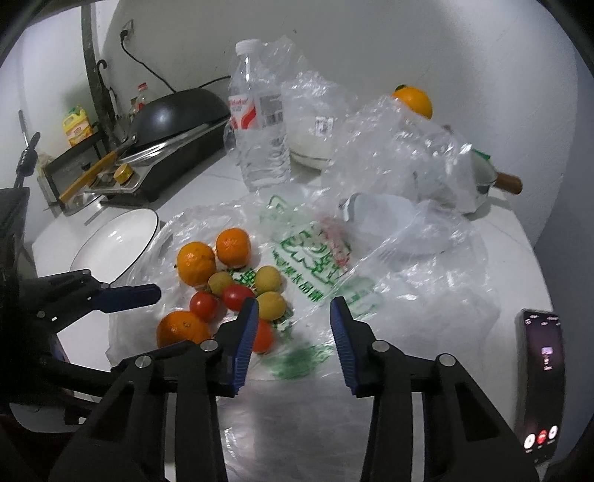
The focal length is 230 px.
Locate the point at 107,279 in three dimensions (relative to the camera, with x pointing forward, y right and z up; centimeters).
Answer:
(23.4, -25.5, -5.2)

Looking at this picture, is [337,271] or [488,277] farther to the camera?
[337,271]

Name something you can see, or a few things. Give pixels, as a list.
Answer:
- phone [542, 386]

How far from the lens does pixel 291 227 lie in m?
0.243

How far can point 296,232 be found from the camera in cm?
24.4

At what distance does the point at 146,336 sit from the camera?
0.175 m

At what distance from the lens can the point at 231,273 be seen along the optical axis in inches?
9.16

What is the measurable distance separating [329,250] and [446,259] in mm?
117

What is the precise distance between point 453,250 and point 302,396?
0.166 m

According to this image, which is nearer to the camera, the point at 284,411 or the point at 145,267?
the point at 284,411

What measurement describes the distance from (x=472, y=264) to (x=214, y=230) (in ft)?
0.855

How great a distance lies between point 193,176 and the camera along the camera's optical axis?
1.467 feet

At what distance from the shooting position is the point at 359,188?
0.196 metres

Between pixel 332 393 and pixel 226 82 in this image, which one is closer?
pixel 332 393

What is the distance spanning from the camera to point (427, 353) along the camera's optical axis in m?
0.119

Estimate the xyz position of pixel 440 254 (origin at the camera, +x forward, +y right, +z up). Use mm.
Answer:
(173, 130, -11)

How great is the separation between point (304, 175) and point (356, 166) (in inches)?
7.18

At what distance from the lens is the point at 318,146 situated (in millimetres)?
341
